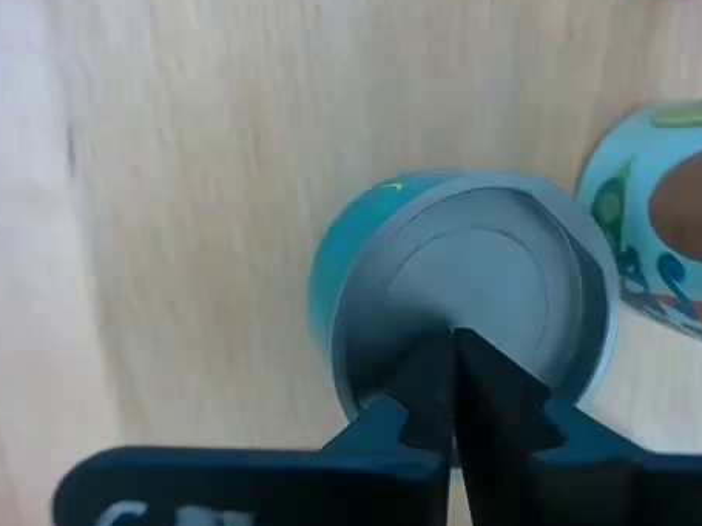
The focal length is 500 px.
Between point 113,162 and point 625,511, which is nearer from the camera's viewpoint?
point 625,511

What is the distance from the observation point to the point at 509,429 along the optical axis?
0.063 metres

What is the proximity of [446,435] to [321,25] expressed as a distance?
91 millimetres

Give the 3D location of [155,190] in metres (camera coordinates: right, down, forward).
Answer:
(-0.043, -0.016, 0.115)

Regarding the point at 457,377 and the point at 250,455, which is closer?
the point at 250,455

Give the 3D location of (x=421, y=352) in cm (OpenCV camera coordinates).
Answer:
(1.3, 1.6, 9.1)

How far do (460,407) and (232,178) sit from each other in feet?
0.232

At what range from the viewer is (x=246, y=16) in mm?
109

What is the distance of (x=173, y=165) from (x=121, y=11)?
0.105 ft

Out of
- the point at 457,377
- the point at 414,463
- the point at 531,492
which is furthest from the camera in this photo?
the point at 457,377

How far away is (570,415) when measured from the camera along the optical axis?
64mm

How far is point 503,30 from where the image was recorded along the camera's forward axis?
4.62 inches

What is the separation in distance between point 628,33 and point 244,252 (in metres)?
0.112

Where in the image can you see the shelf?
[182,212]

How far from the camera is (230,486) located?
0.037 metres

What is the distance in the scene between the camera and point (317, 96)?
0.378 feet

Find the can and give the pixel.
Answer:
(462, 310)

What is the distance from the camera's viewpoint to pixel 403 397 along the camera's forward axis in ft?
0.237

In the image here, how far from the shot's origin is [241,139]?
0.115 m
